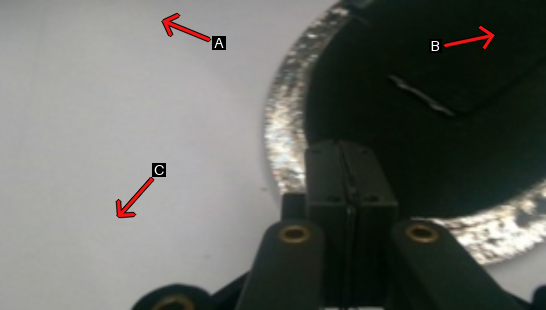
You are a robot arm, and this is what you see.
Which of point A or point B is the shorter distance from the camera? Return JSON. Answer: {"estimate": "point B"}
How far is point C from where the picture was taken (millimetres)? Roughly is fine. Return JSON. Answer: {"estimate_mm": 131}
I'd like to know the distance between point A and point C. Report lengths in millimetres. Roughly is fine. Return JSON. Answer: {"estimate_mm": 98}
